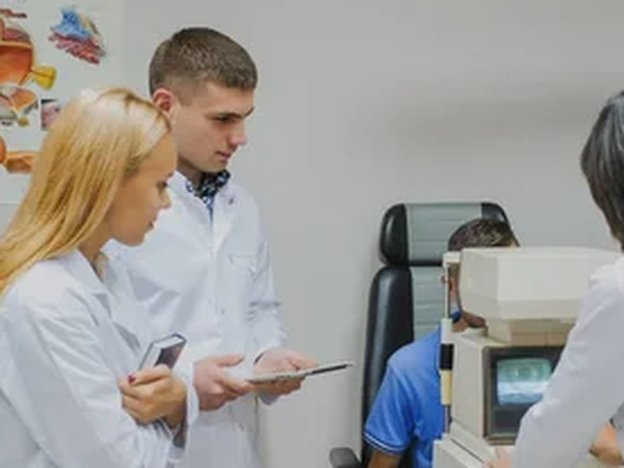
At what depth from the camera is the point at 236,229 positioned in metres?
2.33

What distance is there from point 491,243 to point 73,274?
100 cm

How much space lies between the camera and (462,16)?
3.17 metres

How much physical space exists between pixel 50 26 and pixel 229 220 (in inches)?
40.4

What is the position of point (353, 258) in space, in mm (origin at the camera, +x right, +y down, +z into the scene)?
(108, 64, 3162)

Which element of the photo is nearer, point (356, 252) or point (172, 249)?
point (172, 249)

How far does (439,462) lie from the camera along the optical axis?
6.88ft

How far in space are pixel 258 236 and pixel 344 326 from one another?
2.64 feet

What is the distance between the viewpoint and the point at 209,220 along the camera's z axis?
226 cm

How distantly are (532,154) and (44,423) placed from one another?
1.92 m

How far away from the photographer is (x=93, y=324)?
1623 mm

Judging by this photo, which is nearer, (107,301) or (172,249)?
(107,301)

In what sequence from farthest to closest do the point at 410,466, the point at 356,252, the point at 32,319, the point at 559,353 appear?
the point at 356,252 > the point at 410,466 > the point at 559,353 > the point at 32,319

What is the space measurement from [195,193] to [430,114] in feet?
3.52

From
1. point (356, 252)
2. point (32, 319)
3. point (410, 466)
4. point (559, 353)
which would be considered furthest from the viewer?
point (356, 252)

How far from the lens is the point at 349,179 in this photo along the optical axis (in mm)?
3154

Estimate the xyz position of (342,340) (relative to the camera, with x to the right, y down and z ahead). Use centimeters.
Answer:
(8, 27, 316)

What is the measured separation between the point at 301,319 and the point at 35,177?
1.54 m

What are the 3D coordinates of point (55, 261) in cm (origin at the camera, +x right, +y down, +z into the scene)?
(-33, 4, 164)

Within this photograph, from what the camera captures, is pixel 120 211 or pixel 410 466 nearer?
pixel 120 211

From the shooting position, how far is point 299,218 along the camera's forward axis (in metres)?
3.15

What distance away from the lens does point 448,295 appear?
2.18 metres

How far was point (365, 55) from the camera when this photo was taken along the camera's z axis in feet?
10.3
